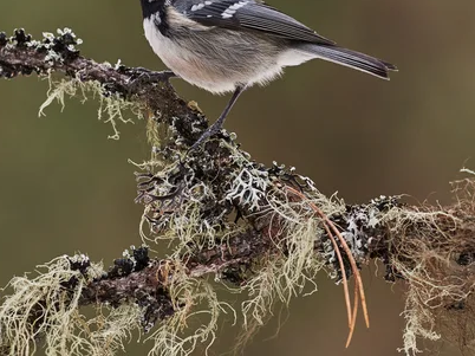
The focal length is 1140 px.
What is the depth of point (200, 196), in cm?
36.0
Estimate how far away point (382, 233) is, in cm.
34.2
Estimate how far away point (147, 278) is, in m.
0.34
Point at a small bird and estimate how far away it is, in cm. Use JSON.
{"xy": [223, 26], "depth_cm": 45.2}
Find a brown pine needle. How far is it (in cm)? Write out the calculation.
Pixel: (352, 265)
Opposite edges: (299, 191), (366, 327)
Apparent size = sqrt((366 - 299)^2 + (327 - 191)^2) = 152 px
Real size: about 4.5 cm
Distance from the camera = focal length * real size / apparent size = 1140 * 4.5 / 152 = 33.8 cm
